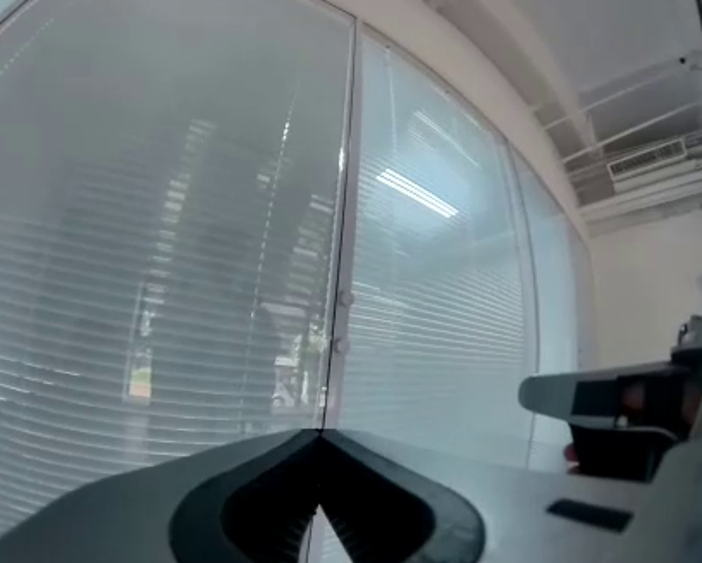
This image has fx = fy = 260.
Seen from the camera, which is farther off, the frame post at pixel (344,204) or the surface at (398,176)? The surface at (398,176)
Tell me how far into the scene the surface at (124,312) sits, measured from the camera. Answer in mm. 352 millimetres
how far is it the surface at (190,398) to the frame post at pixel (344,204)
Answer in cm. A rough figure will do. 56 centimetres
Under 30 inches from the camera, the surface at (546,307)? No
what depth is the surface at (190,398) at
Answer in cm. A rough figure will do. 39 centimetres
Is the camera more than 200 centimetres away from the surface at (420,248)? No
